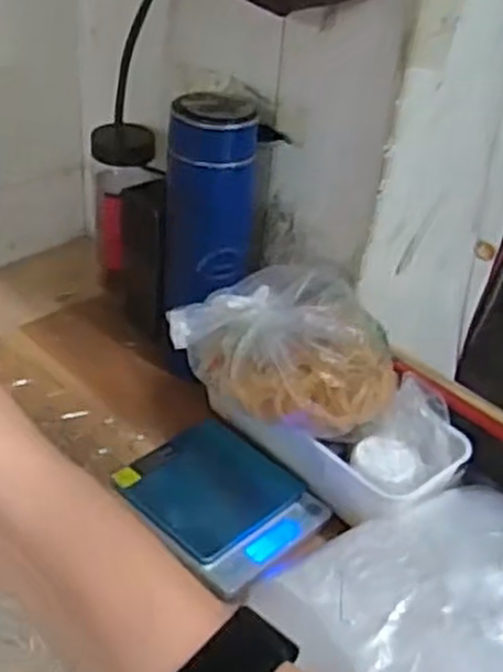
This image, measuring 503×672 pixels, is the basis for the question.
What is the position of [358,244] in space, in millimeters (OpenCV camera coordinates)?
(77, -65, 598)

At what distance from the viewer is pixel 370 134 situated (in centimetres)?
55.4

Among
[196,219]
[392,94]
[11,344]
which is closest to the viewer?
[392,94]

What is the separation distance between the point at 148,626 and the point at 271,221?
1.479ft

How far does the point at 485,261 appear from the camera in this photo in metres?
0.768

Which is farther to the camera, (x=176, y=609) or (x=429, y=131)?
(x=429, y=131)

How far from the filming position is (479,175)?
0.673m

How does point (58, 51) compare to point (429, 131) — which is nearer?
point (429, 131)

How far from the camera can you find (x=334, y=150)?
22.95 inches

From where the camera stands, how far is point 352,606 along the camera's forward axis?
0.462 metres

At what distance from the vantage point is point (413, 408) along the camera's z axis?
21.59 inches

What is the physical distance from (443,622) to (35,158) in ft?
1.791

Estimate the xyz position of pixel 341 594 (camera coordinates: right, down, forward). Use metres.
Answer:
(0.052, 0.151, 0.470)

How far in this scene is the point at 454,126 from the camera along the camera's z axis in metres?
0.601

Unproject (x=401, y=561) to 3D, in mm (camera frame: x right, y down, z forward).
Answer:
(88, 134, 480)

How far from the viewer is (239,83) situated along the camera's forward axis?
62.8 centimetres

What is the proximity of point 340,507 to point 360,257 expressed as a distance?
0.593 ft

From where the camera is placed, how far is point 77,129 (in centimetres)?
77.5

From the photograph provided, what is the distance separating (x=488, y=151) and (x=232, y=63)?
8.42 inches

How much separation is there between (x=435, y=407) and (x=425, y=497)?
0.201 ft

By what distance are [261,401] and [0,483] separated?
0.301 m

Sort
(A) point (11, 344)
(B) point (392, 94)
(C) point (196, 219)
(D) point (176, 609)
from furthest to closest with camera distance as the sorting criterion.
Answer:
(A) point (11, 344)
(C) point (196, 219)
(B) point (392, 94)
(D) point (176, 609)

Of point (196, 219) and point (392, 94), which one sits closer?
point (392, 94)
